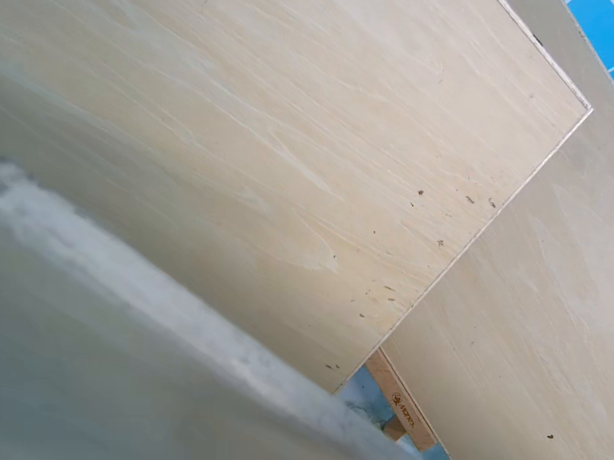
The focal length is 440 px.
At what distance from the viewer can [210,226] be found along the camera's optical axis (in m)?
0.262

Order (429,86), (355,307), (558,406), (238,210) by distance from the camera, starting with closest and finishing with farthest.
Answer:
(429,86)
(238,210)
(355,307)
(558,406)

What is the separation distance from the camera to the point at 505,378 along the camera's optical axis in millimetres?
412

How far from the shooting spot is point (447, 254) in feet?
0.944

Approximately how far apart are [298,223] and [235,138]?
0.191ft

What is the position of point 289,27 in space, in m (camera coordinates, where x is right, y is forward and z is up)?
(-0.007, 0.221, 0.090)

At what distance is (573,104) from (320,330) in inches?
7.95

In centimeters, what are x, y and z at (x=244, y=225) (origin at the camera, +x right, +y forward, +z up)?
(-3.5, 26.4, 0.2)

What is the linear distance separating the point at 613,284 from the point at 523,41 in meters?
0.261

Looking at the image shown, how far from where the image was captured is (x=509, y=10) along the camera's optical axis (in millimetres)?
225

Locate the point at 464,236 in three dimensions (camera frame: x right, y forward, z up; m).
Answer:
(0.103, 0.283, -0.004)

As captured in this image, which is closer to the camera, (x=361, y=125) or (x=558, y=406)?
(x=361, y=125)

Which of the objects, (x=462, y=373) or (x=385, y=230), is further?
(x=462, y=373)

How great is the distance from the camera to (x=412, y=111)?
9.57 inches

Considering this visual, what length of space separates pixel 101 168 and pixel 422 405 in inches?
14.19

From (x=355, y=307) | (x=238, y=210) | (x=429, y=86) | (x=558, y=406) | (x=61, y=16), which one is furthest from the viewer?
(x=558, y=406)

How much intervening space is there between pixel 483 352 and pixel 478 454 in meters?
0.099

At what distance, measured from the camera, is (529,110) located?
0.248 metres

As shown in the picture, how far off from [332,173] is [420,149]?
5.2cm

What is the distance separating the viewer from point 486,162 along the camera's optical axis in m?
0.260

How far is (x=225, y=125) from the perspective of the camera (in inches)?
9.39

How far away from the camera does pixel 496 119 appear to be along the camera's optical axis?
0.249m

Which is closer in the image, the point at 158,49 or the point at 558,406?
the point at 158,49
